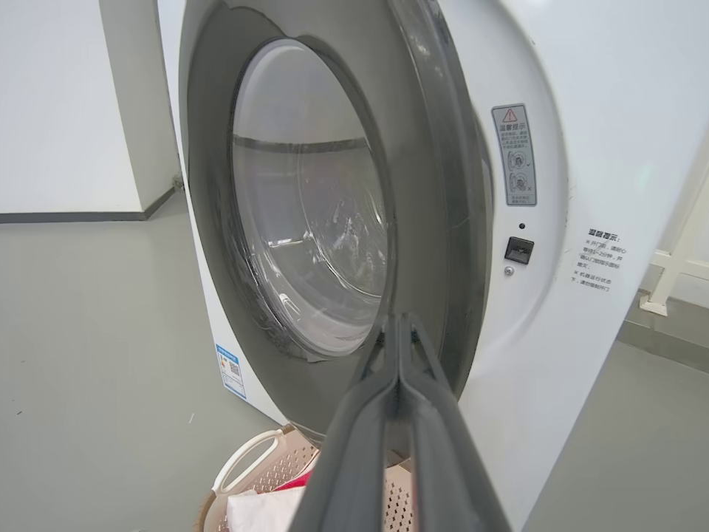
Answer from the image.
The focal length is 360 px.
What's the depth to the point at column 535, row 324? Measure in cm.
32.3 cm.
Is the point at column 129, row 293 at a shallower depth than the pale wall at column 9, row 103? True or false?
True.
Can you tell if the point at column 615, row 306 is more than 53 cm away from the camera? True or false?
False.
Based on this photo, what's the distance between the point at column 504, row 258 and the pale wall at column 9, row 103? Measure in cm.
201.3 cm.
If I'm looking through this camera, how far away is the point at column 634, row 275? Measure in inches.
10.3 in.
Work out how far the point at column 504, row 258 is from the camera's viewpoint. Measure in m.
0.341 m.
